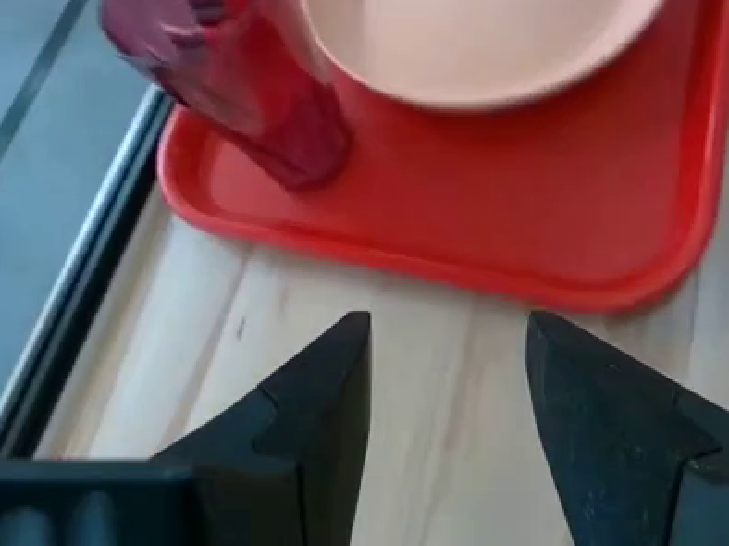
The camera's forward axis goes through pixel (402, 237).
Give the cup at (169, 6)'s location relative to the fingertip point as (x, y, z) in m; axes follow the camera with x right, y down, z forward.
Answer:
[-0.129, -0.137, 0.194]
